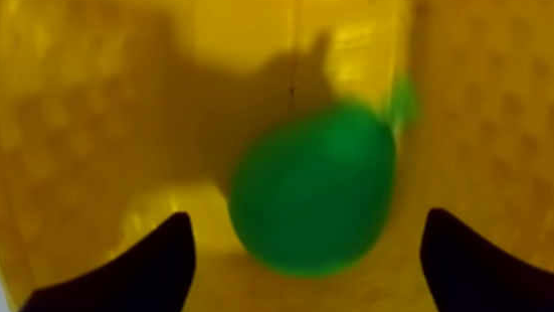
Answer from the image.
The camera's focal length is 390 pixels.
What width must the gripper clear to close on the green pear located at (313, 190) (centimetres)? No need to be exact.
~9 centimetres.
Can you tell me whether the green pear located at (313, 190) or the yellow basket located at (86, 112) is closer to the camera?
The yellow basket.
